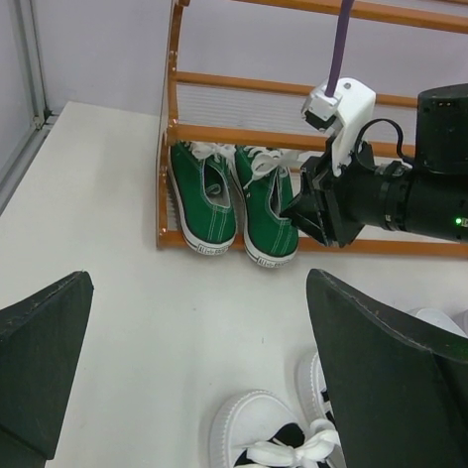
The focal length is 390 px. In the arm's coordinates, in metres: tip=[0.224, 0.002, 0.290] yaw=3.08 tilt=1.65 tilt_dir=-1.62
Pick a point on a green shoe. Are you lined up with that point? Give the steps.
Green shoe: pixel (197, 166)
Spot straight below the gripper: (153, 466)
Offset right in the picture: about 0.023 m
Offset up in the picture: about 0.319 m
Picture right, in the arm's axes = (cos(yaw), sin(yaw)) = (cos(3.08), sin(3.08)) = (-0.998, 0.062)
Picture up, in the arm's axes = (-sin(yaw), cos(yaw)) = (-0.062, -0.998)
Move = offset right * picture right + offset up * picture up = 0.023 * (-0.998, 0.062) + 0.319 * (-0.062, -0.998) = (-0.043, -0.317) m
Target = tip + move = (0.224, 0.002) + (-0.043, -0.317) = (0.181, -0.315) m
Length of the move = sqrt((-0.043)^2 + (-0.317)^2) = 0.320 m
Lined up (within 0.02 m)? 0.320 >= 0.02, so no
